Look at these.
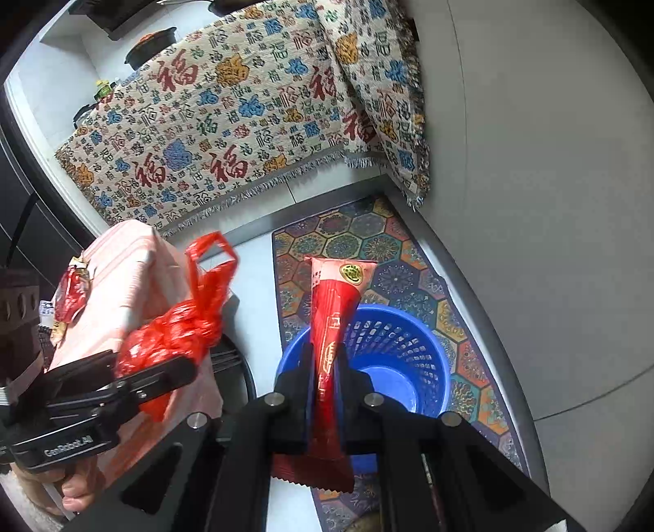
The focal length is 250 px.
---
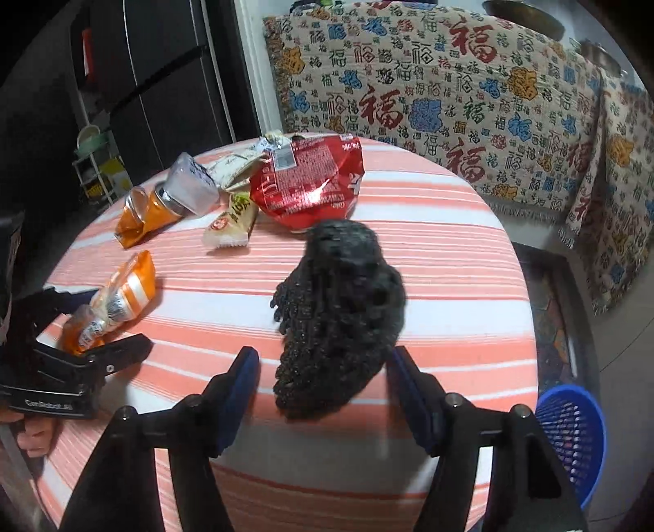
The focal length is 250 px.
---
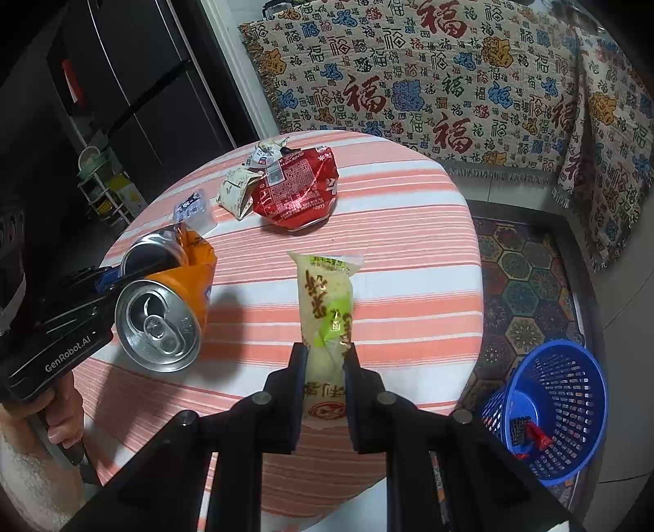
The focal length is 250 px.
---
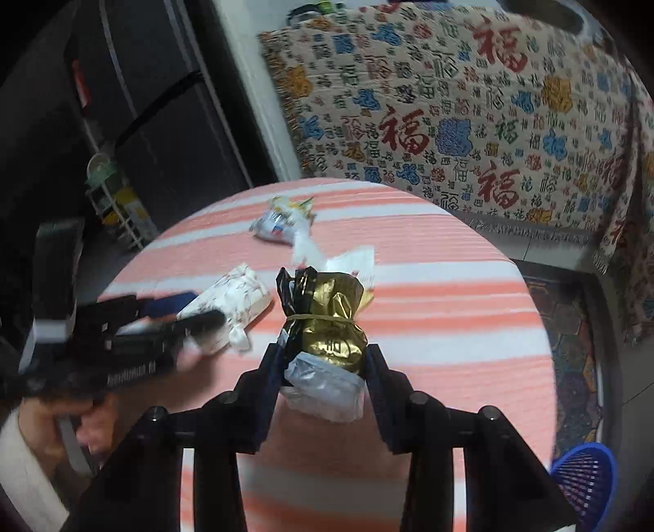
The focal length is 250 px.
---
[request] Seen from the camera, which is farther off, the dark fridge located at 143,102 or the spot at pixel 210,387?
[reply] the dark fridge located at 143,102
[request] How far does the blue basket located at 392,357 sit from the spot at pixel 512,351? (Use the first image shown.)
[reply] approximately 0.258 meters
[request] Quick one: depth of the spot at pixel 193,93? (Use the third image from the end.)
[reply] approximately 0.592 meters
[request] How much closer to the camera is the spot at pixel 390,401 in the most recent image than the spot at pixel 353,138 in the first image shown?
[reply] 0.558 meters
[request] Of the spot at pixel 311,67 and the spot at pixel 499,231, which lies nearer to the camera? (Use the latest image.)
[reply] the spot at pixel 311,67
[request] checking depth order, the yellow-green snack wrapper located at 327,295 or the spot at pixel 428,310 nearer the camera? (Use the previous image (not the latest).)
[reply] the yellow-green snack wrapper located at 327,295
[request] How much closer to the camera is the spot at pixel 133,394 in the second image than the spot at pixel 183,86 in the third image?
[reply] 0.455 meters
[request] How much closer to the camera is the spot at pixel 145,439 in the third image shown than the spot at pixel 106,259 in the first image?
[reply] 0.203 meters
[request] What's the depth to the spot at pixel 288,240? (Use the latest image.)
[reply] approximately 0.287 meters
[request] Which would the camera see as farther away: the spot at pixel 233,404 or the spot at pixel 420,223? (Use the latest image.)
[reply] the spot at pixel 420,223
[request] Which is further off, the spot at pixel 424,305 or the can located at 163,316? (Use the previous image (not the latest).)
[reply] the spot at pixel 424,305
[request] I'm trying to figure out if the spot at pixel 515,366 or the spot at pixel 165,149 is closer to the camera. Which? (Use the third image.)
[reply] the spot at pixel 515,366
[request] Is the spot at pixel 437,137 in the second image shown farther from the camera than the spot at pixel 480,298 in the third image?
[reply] yes
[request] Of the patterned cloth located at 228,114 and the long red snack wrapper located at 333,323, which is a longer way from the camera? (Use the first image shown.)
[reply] the patterned cloth
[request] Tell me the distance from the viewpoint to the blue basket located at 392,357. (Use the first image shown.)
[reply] approximately 0.505 meters
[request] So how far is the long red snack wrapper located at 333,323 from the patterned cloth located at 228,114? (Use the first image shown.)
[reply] approximately 0.727 meters
